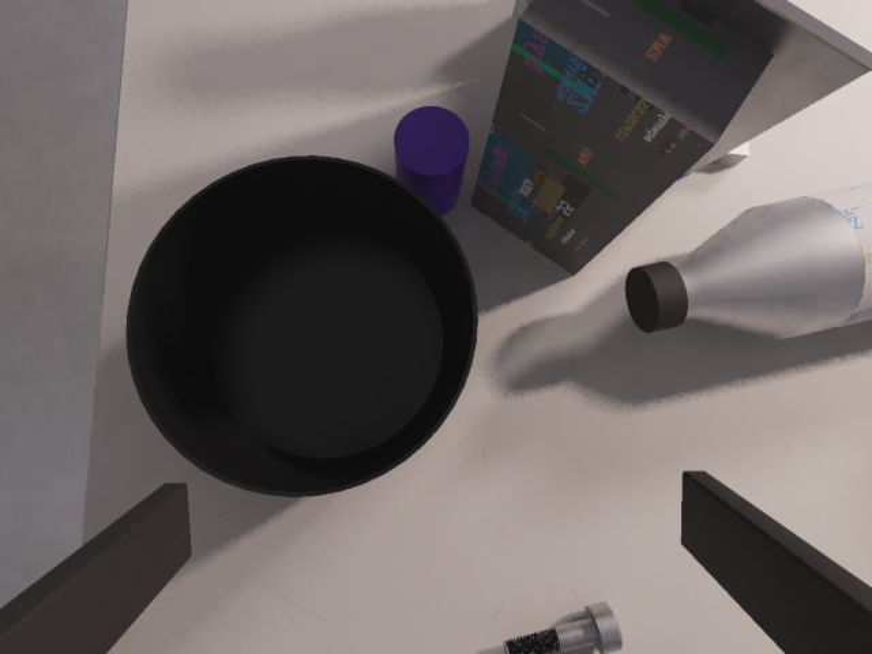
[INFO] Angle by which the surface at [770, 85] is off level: 70 degrees
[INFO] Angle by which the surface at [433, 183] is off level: 90 degrees
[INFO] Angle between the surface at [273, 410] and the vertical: 90 degrees
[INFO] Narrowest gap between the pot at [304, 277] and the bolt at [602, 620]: 9 centimeters
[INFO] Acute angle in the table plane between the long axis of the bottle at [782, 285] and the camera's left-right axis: 13 degrees
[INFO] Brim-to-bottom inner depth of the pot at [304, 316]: 5 centimeters
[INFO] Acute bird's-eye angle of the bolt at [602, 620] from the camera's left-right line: 12 degrees
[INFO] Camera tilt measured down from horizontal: 79 degrees
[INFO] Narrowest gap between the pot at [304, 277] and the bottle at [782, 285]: 8 centimeters
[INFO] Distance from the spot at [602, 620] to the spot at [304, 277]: 20 centimeters
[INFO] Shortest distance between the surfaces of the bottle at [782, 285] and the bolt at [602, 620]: 12 centimeters
